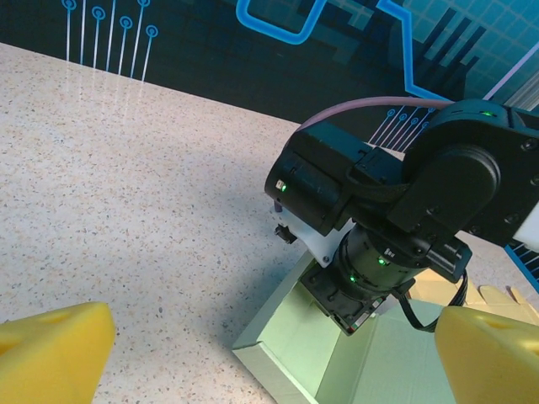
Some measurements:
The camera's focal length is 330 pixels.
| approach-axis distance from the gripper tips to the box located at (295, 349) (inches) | 5.6 |
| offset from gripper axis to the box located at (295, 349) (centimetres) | 2.0 right, 19.0 down |
